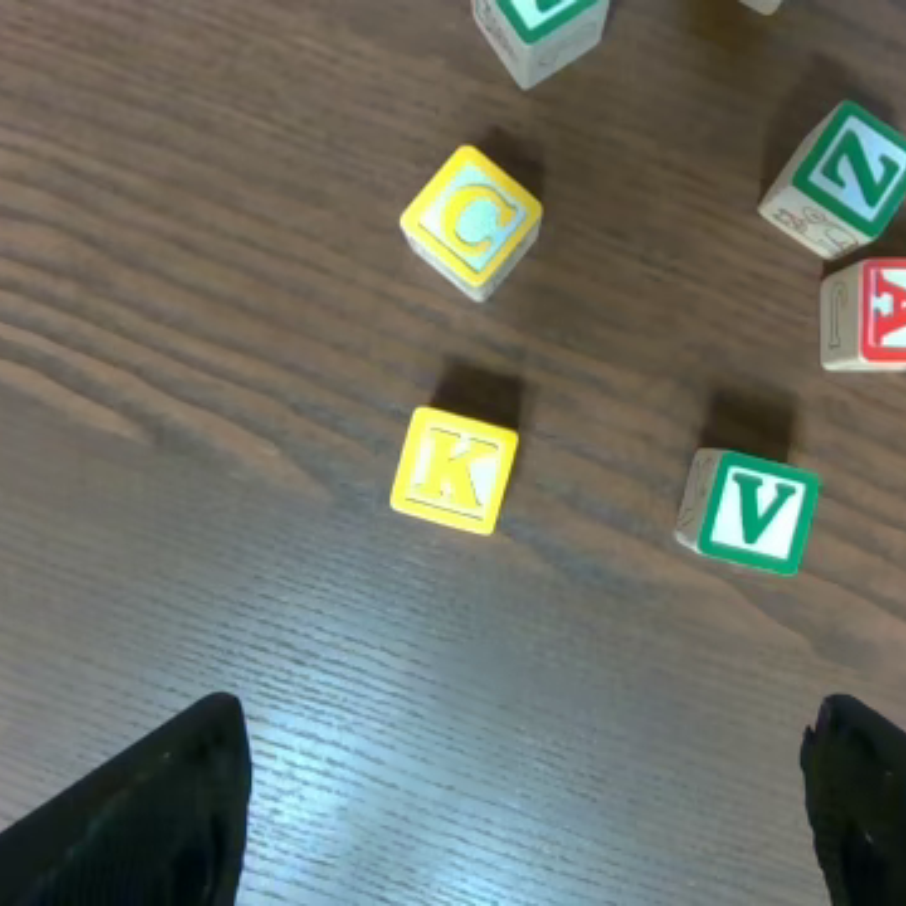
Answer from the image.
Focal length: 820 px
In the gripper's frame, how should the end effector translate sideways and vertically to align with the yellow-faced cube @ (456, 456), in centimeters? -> 1.8 cm to the left and 2.9 cm down
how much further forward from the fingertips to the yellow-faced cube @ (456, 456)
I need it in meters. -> About 0.134 m
